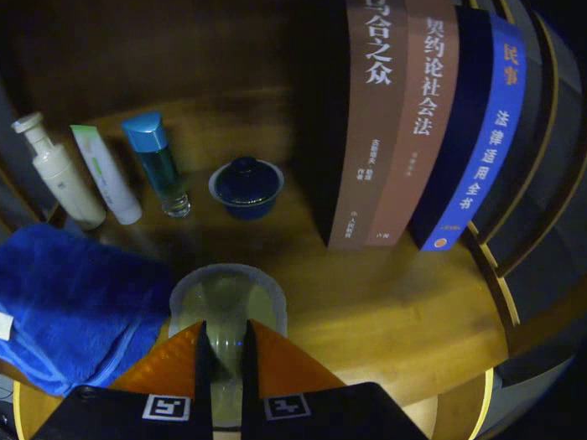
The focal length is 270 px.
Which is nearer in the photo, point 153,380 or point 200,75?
point 153,380

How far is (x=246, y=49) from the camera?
0.232 m

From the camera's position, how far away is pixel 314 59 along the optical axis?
0.250m

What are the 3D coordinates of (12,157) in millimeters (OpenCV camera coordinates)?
(-330, -89, 189)

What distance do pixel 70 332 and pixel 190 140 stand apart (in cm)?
27.8

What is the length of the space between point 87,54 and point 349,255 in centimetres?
38.4

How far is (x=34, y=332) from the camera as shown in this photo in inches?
4.71

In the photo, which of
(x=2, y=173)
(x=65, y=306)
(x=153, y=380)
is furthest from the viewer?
(x=2, y=173)

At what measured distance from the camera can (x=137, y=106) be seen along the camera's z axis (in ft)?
0.852

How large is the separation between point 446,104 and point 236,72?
0.707ft

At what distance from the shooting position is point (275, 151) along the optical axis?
33.8 centimetres

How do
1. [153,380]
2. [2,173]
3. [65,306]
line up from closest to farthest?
[153,380], [65,306], [2,173]

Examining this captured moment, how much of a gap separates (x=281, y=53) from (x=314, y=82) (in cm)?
5.3

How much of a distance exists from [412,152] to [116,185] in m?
0.281

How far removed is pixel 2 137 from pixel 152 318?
30.8 cm

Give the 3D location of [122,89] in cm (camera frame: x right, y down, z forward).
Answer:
(-18.7, -17.8, 23.8)

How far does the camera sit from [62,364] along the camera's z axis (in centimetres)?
11.1

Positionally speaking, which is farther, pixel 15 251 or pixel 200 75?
pixel 200 75

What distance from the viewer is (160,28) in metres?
0.192

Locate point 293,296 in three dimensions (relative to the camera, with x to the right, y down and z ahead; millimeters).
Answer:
(3, 75, 230)

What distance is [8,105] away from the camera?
167 mm

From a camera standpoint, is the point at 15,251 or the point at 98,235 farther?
the point at 98,235

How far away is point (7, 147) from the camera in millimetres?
180
